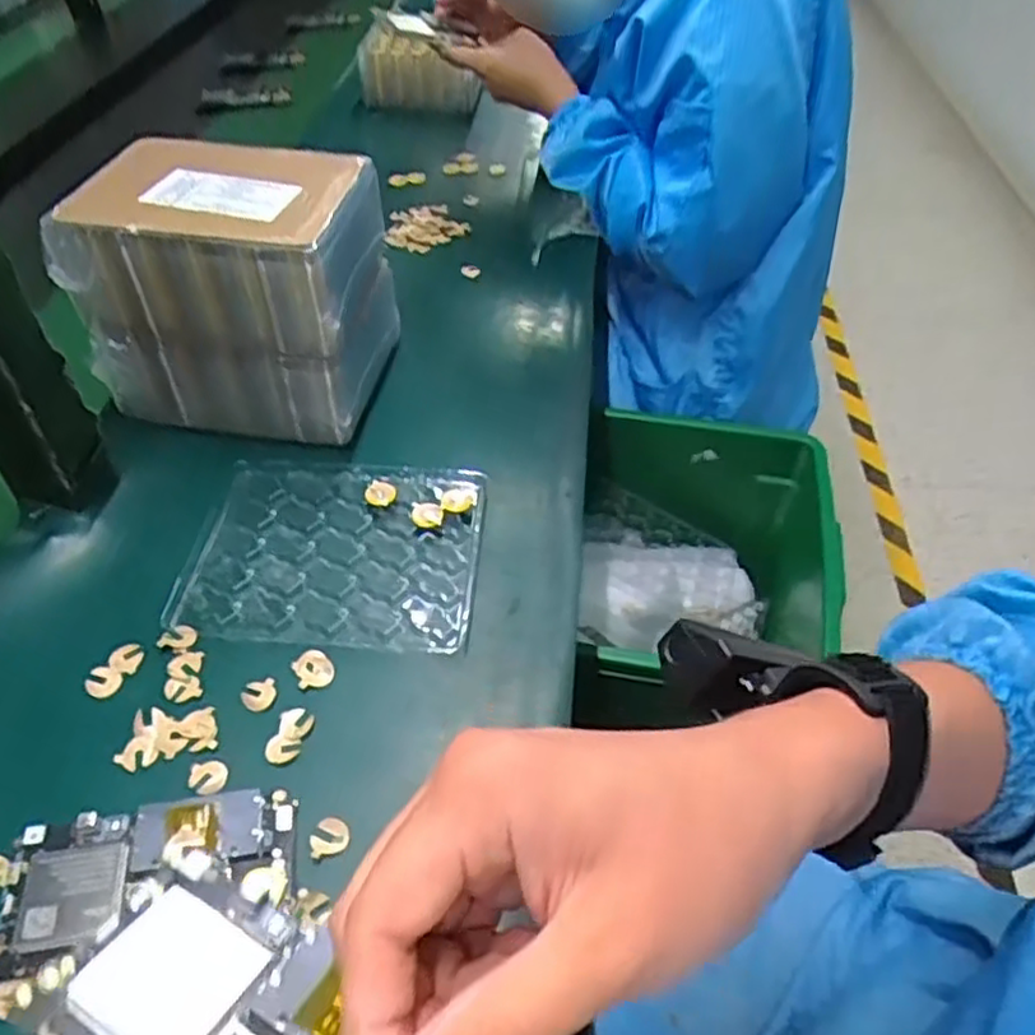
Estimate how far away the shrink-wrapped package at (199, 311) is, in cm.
56.5
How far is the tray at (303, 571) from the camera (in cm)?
50.9
